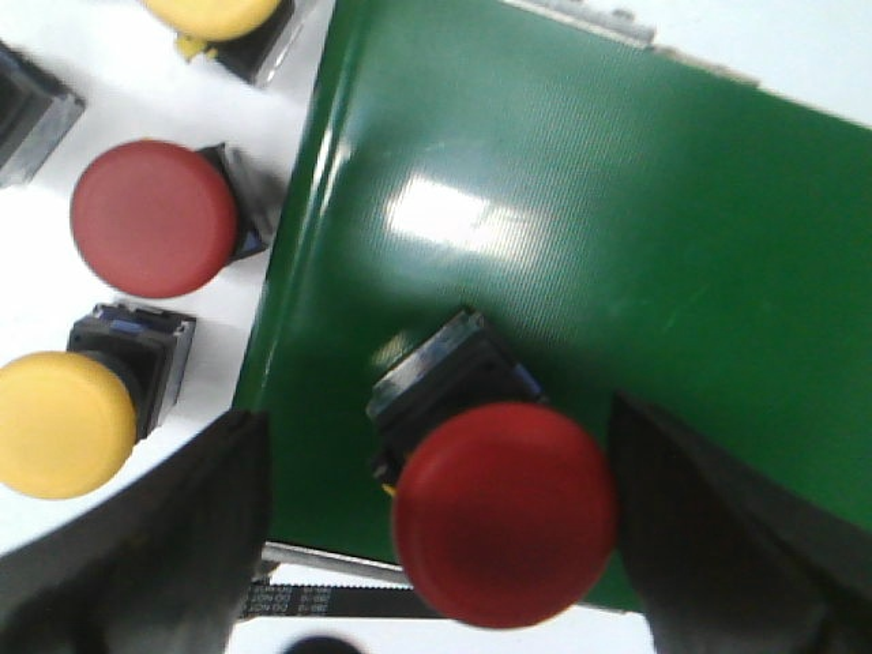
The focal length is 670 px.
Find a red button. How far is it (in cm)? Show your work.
Pixel: (153, 211)
Opposite edges: (153, 141), (153, 297)
Apparent size = 297 - 141 = 156 px
True size ≈ 3.8 cm
Distance from the camera = focal length × true size / apparent size = 670 × 3.8 / 156 = 16.3 cm
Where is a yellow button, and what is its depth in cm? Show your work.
Pixel: (68, 416)
Opposite edges: (68, 353), (68, 496)
Apparent size = 496 - 353 = 143 px
True size ≈ 3.7 cm
Distance from the camera = focal length × true size / apparent size = 670 × 3.7 / 143 = 17.3 cm
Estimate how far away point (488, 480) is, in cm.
11.2
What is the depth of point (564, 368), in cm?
18.6
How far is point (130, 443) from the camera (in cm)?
17.2
